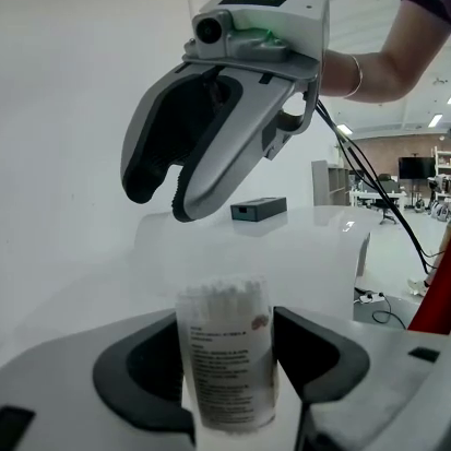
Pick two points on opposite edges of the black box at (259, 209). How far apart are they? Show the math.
True size ~ 28.2 cm
Edges: (231, 216), (287, 203)
Apparent size = sqrt((287 - 231)**2 + (216 - 203)**2) = 57 px
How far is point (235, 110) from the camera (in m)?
0.072
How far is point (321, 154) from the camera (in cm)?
146.5
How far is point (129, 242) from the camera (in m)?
0.494
